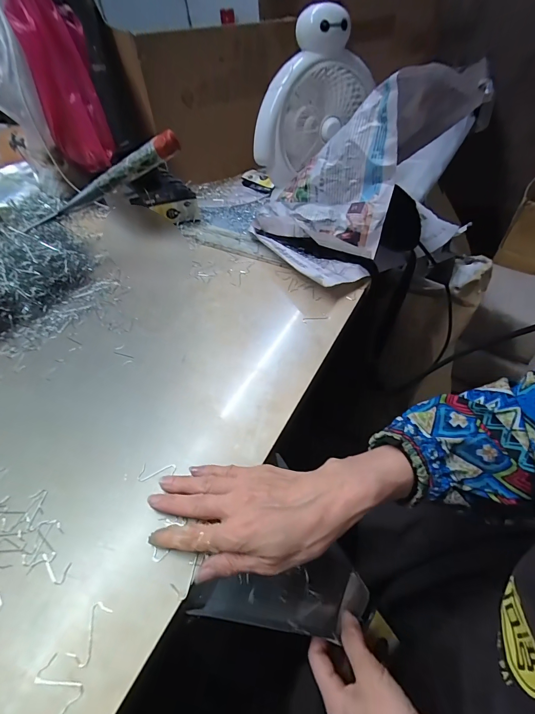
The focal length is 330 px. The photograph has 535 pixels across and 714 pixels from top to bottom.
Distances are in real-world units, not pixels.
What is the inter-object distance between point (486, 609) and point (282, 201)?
1.921 feet

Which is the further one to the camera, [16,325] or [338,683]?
[16,325]

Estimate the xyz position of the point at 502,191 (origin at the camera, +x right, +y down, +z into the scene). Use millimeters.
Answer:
(879, -619, 1224)

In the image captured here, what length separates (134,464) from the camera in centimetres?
32.8

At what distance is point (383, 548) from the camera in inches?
17.52

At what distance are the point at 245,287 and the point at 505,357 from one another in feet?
2.847

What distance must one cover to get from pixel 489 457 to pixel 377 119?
42.7 cm

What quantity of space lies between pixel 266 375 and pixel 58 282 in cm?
36.0

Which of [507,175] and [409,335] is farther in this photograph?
[507,175]

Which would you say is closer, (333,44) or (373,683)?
(373,683)

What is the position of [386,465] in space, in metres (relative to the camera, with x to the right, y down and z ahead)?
(0.100, 0.091, 0.275)

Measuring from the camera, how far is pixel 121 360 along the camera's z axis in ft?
1.388

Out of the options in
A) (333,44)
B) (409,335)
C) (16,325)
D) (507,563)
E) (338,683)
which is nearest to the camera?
(338,683)

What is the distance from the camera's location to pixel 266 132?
0.548 metres

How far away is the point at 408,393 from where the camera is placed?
2.791 ft

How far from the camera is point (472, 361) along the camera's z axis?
997 millimetres

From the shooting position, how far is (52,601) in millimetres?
259

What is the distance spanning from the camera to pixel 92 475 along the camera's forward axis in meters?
0.323

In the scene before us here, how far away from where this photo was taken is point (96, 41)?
55.4 cm

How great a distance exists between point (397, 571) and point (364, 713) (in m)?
0.197

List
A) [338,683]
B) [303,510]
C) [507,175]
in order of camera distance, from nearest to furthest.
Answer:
[303,510]
[338,683]
[507,175]

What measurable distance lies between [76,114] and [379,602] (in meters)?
0.859

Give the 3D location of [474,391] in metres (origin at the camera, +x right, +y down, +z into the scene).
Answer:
(0.209, 0.035, 0.331)
